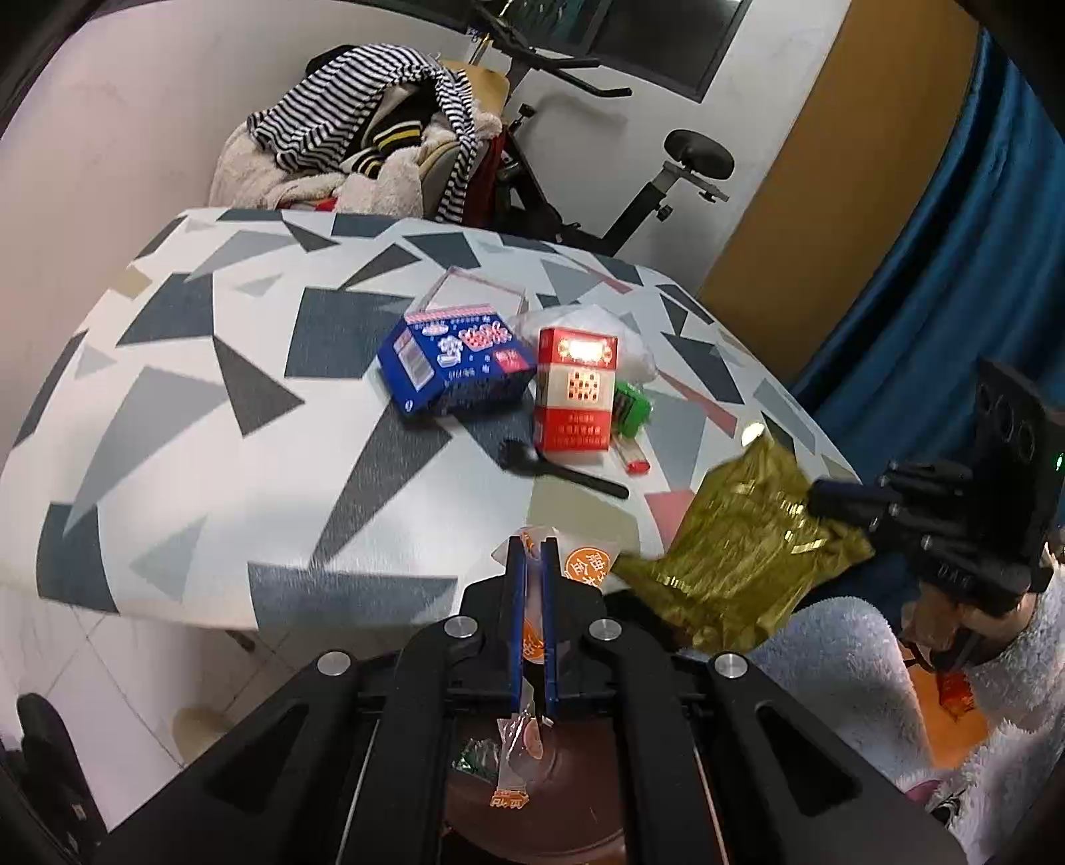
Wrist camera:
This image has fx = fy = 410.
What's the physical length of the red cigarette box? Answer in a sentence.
Lengthwise, the red cigarette box comes in at around 87 mm.

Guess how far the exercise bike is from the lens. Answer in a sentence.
The exercise bike lies at roughly 1107 mm from the camera.

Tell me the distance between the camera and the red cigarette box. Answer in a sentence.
The distance between the camera and the red cigarette box comes out to 287 mm.

